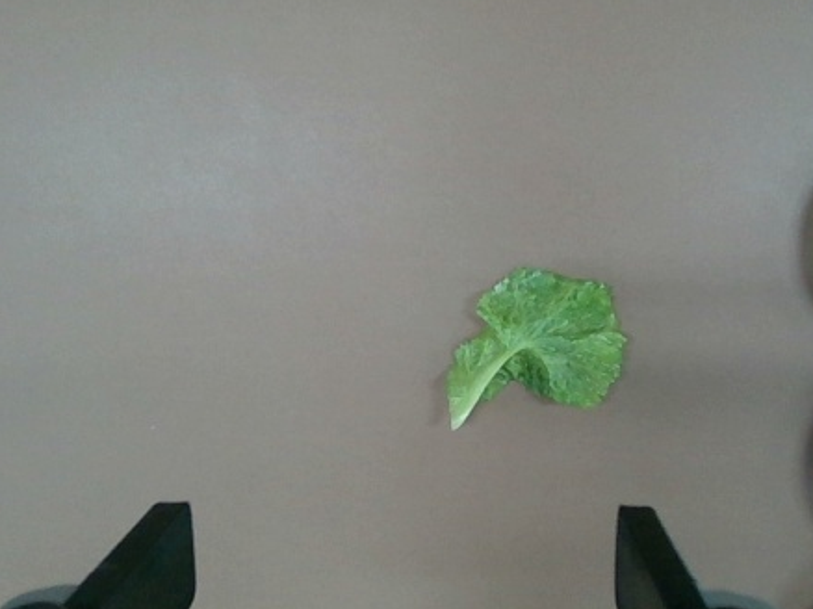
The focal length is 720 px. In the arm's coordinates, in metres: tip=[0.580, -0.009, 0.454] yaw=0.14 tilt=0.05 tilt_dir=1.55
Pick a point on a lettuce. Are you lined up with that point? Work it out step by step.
Lettuce: at (552, 340)
Going straight down, the gripper lands at: (435, 325)
Offset right in the picture ≈ 0.097 m
Offset up in the picture ≈ -0.013 m
Picture right, in the arm's axes = (cos(yaw), sin(yaw)) = (cos(0.14), sin(0.14)) = (0.990, 0.140)
Picture up, in the arm's axes = (-sin(yaw), cos(yaw)) = (-0.140, 0.990)
Move = offset right · picture right + offset up · picture up = 0.097 · (0.990, 0.140) + (-0.013) · (-0.140, 0.990) = (0.098, 0.001) m
New position = tip + move = (0.580, -0.009) + (0.098, 0.001) = (0.678, -0.008) m
Distance to move = √(0.098² + 0.001²) = 0.098 m
Lined up (within 0.02 m)? 0.098 ≥ 0.02, so no
